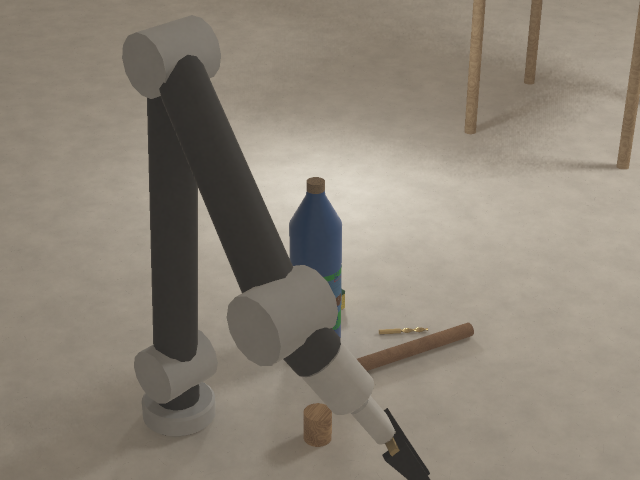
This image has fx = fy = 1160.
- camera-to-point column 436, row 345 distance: 1.99 meters
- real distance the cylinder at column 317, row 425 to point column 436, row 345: 0.33 meters
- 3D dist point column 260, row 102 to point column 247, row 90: 0.09 meters
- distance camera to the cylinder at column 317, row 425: 1.75 meters
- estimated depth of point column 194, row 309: 1.72 meters
